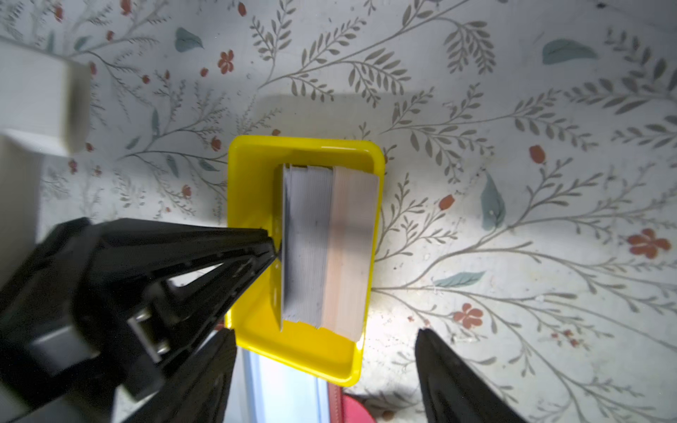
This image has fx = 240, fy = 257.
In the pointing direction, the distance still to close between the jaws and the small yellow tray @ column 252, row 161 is 0.08 m.
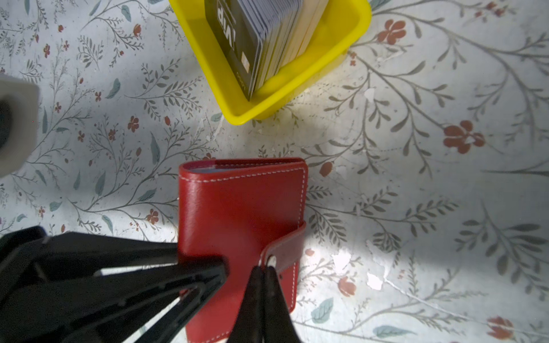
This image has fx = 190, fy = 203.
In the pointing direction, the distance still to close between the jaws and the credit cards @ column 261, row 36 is 0.07 m.
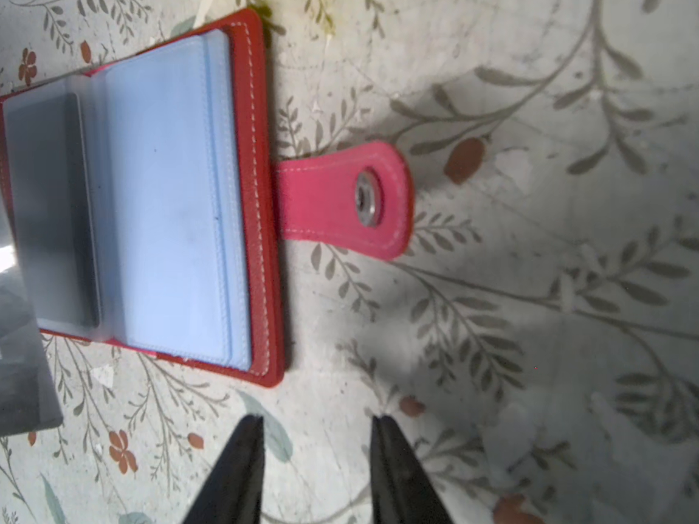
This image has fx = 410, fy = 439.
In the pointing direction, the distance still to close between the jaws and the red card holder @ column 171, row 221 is 0.05 m.
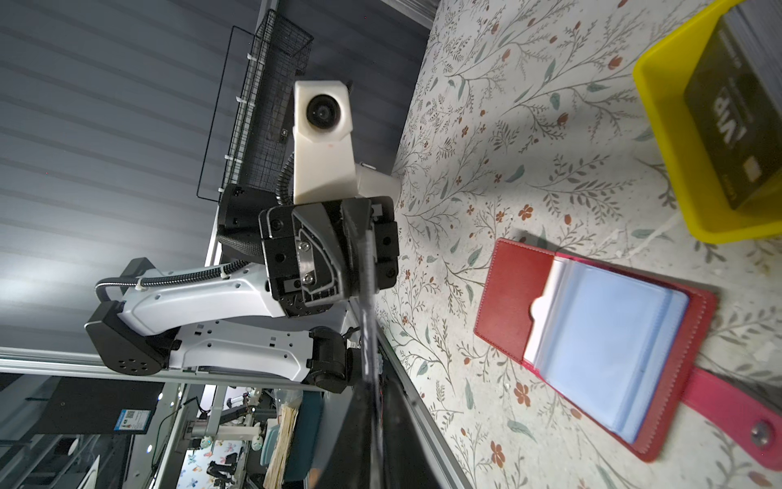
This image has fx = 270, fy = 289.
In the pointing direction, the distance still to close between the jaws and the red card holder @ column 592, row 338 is 0.09 m.
